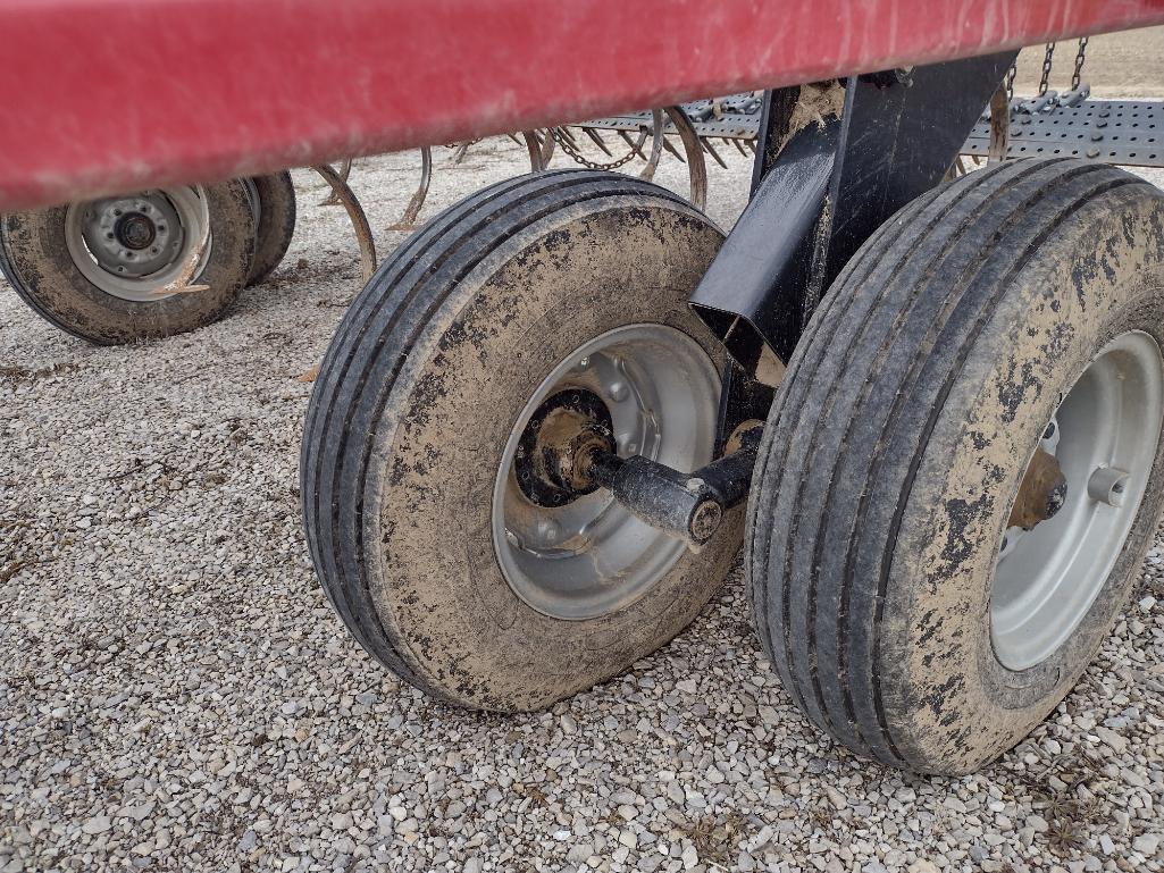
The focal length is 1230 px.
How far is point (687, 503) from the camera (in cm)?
169.6
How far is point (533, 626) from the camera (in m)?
1.75
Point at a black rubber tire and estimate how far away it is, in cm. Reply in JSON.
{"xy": [459, 421], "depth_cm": 159.4}
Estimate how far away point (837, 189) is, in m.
1.61
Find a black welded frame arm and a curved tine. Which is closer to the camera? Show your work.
Black welded frame arm: at (831, 201), depth ≈ 161.4 cm
Curved tine: at (354, 217), depth ≈ 328.5 cm
Compare the depths: 161.4 < 328.5
Closer to the camera: black welded frame arm
